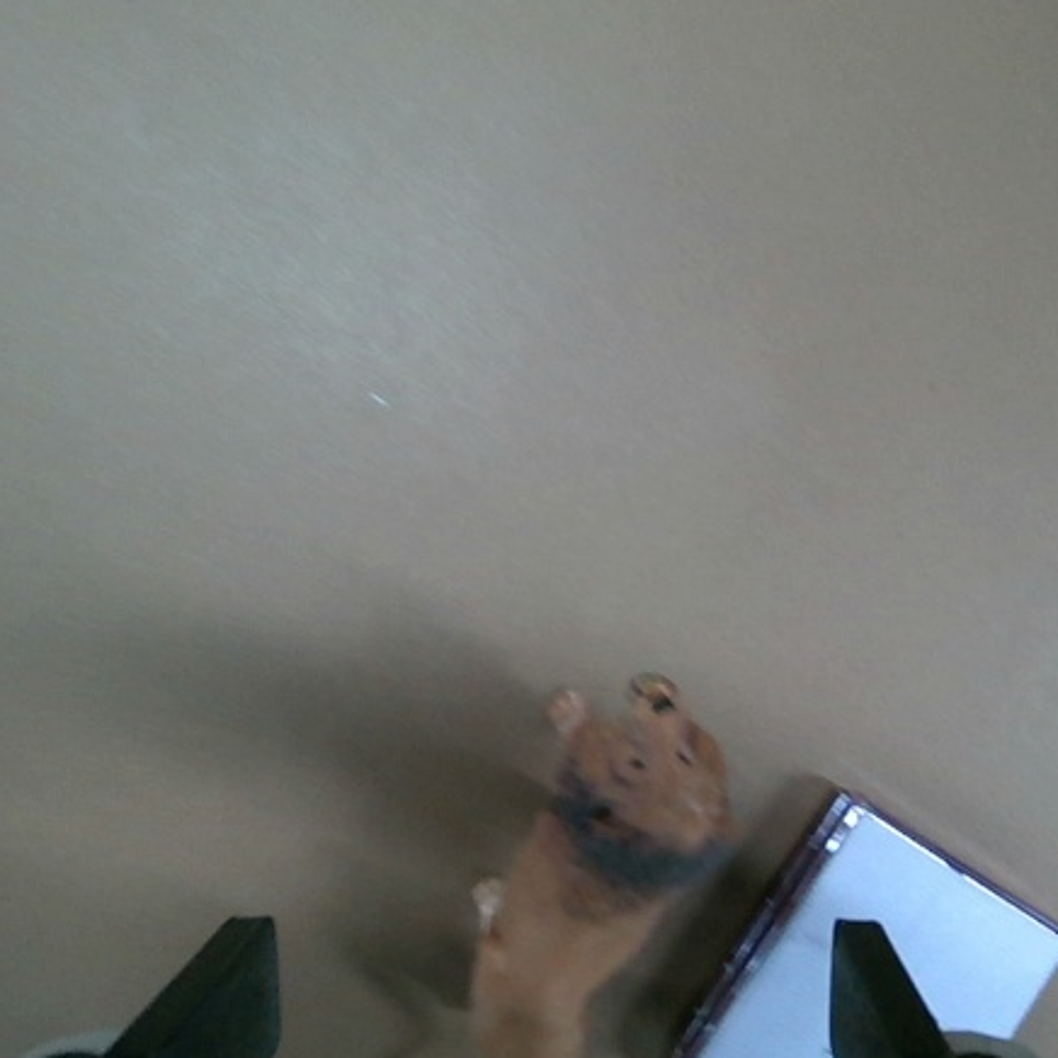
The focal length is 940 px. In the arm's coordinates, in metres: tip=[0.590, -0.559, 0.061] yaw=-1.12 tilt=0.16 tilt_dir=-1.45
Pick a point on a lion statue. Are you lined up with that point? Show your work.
Lion statue: pixel (598, 903)
Where the gripper would land: (550, 900)
Error right in the image ≈ 0.009 m
Error up in the image ≈ 0.001 m
Image right, in the arm's axes = (cos(yaw), sin(yaw)) = (cos(-1.12), sin(-1.12)) = (0.436, -0.900)
Image up, in the arm's axes = (-sin(yaw), cos(yaw)) = (0.900, 0.436)
Move = error right × image right + error up × image up = 0.009 × (0.436, -0.900) + 0.001 × (0.900, 0.436) = (0.005, -0.008) m
New position = tip + move = (0.590, -0.559) + (0.005, -0.008) = (0.595, -0.567) m
Distance to move = √(0.005² + (-0.008)²) = 0.009 m
Lined up (within 0.02 m)? 0.009 < 0.02, so yes
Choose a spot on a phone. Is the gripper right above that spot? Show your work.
Phone: pixel (804, 991)
Where the gripper would land: (550, 900)
Error right in the image ≈ 0.064 m
Error up in the image ≈ -0.047 m
Image right, in the arm's axes = (cos(yaw), sin(yaw)) = (cos(-1.12), sin(-1.12)) = (0.436, -0.900)
Image up, in the arm's axes = (-sin(yaw), cos(yaw)) = (0.900, 0.436)
Move = error right × image right + error up × image up = 0.064 × (0.436, -0.900) + (-0.047) × (0.900, 0.436) = (-0.014, -0.078) m
New position = tip + move = (0.590, -0.559) + (-0.014, -0.078) = (0.576, -0.637) m
Distance to move = √((-0.014)² + (-0.078)²) = 0.079 m
Lined up (within 0.02 m)? 0.079 ≥ 0.02, so no
